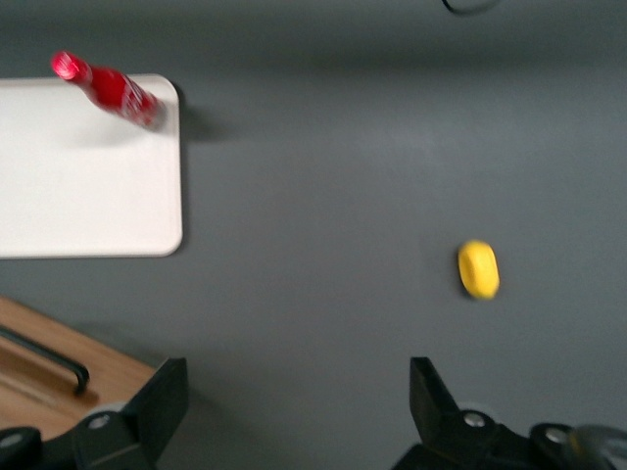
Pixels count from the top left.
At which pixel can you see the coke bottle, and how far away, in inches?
(111, 88), 17.6 inches
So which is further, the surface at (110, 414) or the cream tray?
Farther: the cream tray
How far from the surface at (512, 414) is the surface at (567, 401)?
About 3.5 inches apart.
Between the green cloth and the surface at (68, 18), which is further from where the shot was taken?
I can't see the green cloth here.
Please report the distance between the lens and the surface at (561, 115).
22.5 inches from the camera.
